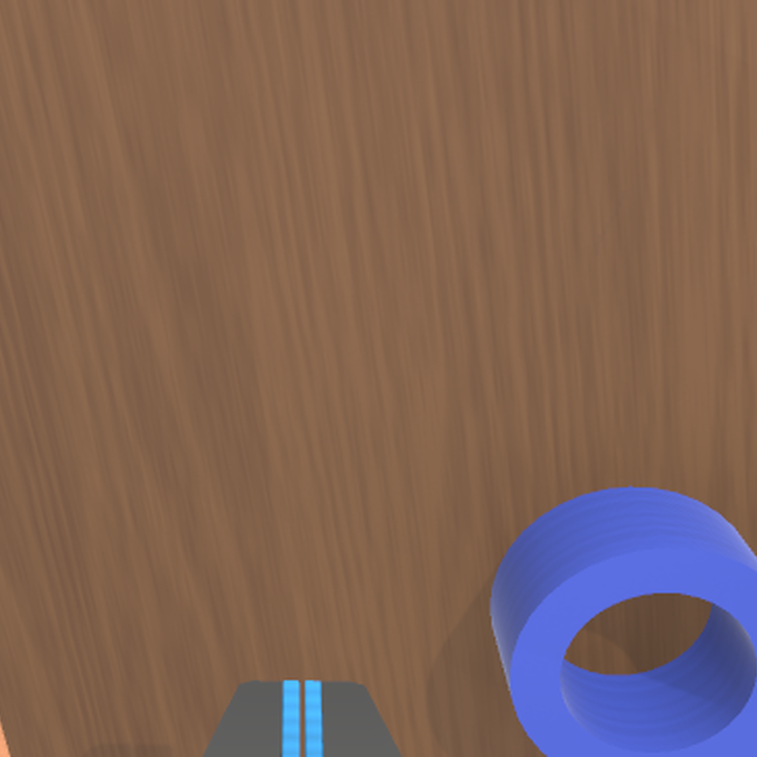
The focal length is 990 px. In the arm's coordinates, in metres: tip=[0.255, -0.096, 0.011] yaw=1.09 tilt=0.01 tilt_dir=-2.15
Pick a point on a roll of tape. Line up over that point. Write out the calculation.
Roll of tape: at (675, 697)
Spot straight below the gripper: (304, 479)
Gap right in the image ~ 0.066 m
Gap up in the image ~ -0.039 m
Image right, in the arm's axes = (cos(yaw), sin(yaw)) = (cos(1.09), sin(1.09)) = (0.462, 0.887)
Image up, in the arm's axes = (-sin(yaw), cos(yaw)) = (-0.887, 0.462)
Move = gap right * image right + gap up * image up = 0.066 * (0.462, 0.887) + (-0.039) * (-0.887, 0.462) = (0.065, 0.041) m
Target = tip + move = (0.255, -0.096) + (0.065, 0.041) = (0.320, -0.055) m
Distance to move = sqrt(0.065**2 + 0.041**2) = 0.077 m
Lined up before the move (within 0.02 m)? 0.077 >= 0.02, so no
